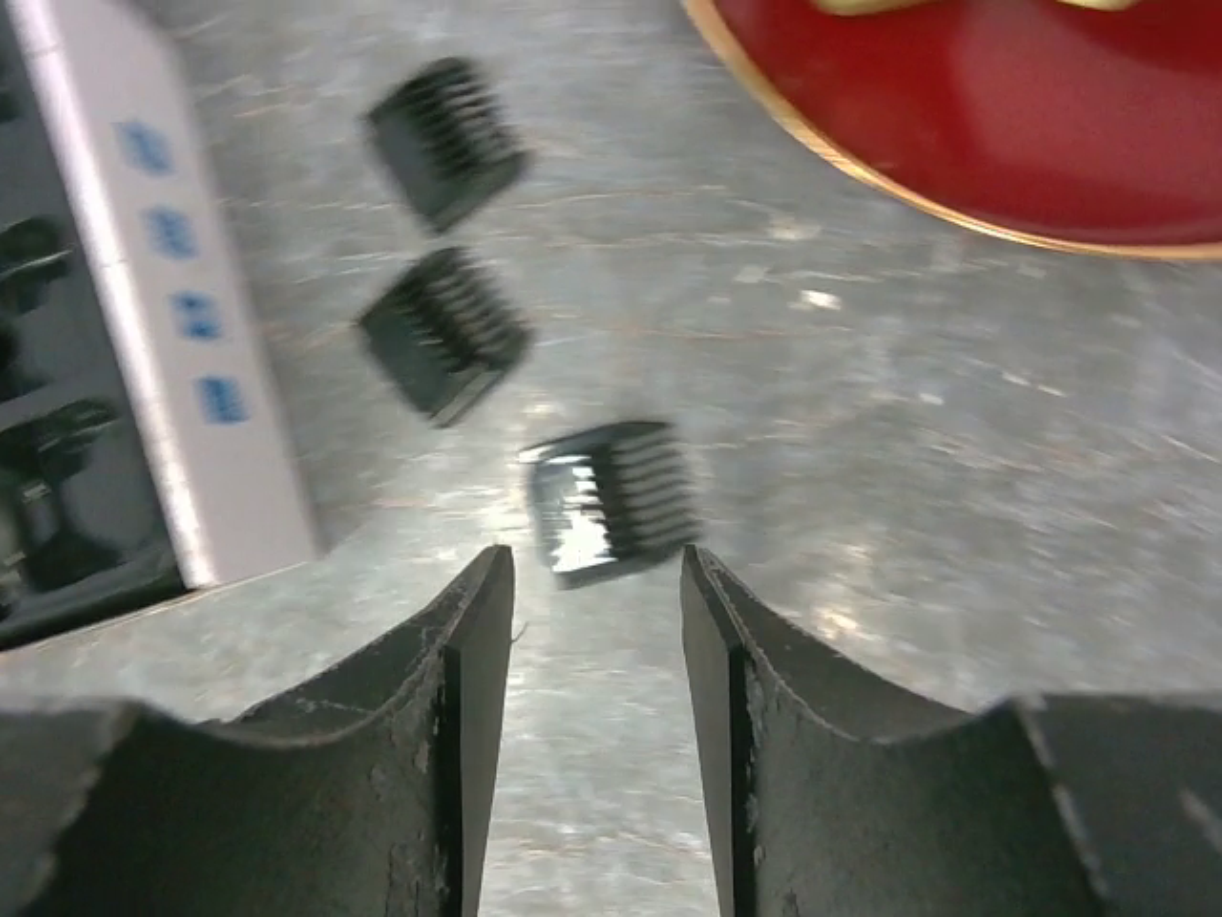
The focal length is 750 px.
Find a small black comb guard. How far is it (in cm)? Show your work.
Position in the image: (608, 486)
Edge pixels: (535, 520), (687, 482)
Size in pixels = sqrt((687 - 535)**2 + (520 - 482)**2) = 157 px
Real size ~ 5.4 cm
Depth = focal length * real size / size in pixels = 750 * 5.4 / 157 = 25.8 cm
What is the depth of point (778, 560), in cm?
24.4
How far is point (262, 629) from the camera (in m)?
0.28
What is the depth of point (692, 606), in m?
0.13
